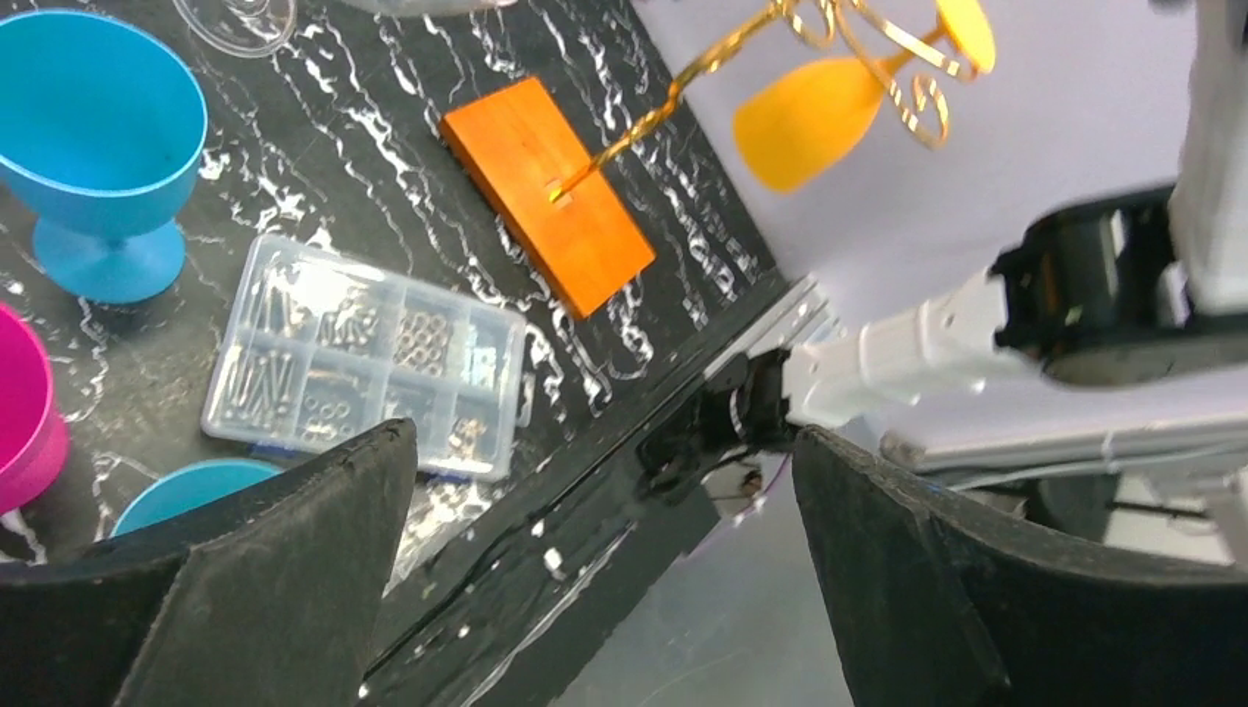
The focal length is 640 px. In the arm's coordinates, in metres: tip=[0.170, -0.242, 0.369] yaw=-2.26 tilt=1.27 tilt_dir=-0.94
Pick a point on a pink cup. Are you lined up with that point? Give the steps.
Pink cup: pixel (33, 426)
Going straight down, the gripper lands at: (279, 515)
Error right in the image ≈ -0.119 m
Error up in the image ≈ 0.020 m
Image right, in the arm's axes = (cos(yaw), sin(yaw)) = (cos(-2.26), sin(-2.26)) = (-0.636, -0.772)
Image up, in the arm's axes = (-sin(yaw), cos(yaw)) = (0.772, -0.636)
Move = error right × image right + error up × image up = -0.119 × (-0.636, -0.772) + 0.020 × (0.772, -0.636) = (0.091, 0.079) m
New position = tip + move = (0.170, -0.242) + (0.091, 0.079) = (0.261, -0.163) m
Length of the move = √(0.091² + 0.079²) = 0.121 m
Lined up (within 0.02 m)? 0.121 ≥ 0.02, so no
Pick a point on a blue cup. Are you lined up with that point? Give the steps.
Blue cup: pixel (200, 482)
Going straight down, the gripper lands at: (279, 515)
Error right in the image ≈ -0.062 m
Error up in the image ≈ 0.002 m
Image right, in the arm's axes = (cos(yaw), sin(yaw)) = (cos(-2.26), sin(-2.26)) = (-0.636, -0.772)
Image up, in the arm's axes = (-sin(yaw), cos(yaw)) = (0.772, -0.636)
Move = error right × image right + error up × image up = -0.062 × (-0.636, -0.772) + 0.002 × (0.772, -0.636) = (0.041, 0.047) m
New position = tip + move = (0.170, -0.242) + (0.041, 0.047) = (0.211, -0.195) m
Length of the move = √(0.041² + 0.047²) = 0.062 m
Lined up (within 0.02 m)? 0.062 ≥ 0.02, so no
